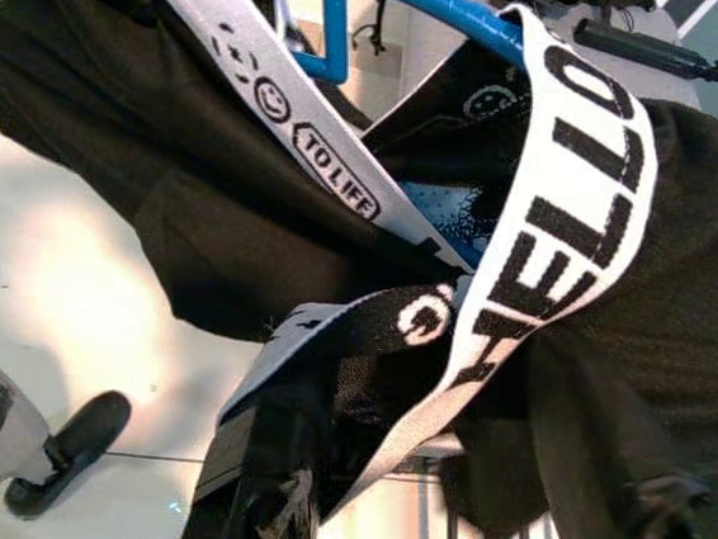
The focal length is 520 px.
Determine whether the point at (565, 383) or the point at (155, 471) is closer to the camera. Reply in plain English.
From the camera's viewpoint, the closer of the point at (565, 383) and the point at (155, 471) is the point at (565, 383).
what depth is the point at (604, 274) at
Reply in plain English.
Along the camera's viewing axis, the point at (604, 274) is 0.085 metres out.
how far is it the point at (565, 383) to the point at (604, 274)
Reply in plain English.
The actual distance between the point at (565, 383) and the point at (604, 274) is close to 0.019 metres.
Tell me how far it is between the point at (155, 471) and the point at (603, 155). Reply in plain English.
Measured in 3D, the distance from the point at (155, 471) to the point at (603, 155) is 0.787 metres.
